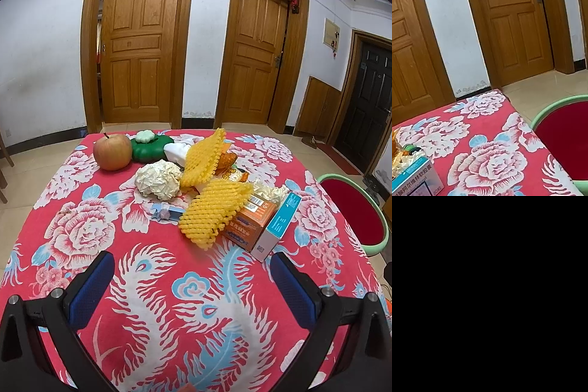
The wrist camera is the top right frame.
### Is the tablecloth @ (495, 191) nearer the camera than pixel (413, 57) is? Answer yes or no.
Yes

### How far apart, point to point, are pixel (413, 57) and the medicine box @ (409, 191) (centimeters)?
197.0

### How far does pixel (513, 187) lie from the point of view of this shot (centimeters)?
22.9

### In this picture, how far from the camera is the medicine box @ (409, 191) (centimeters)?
21.7

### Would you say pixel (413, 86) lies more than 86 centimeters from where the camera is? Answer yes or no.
Yes

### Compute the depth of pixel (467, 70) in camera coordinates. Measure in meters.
1.976

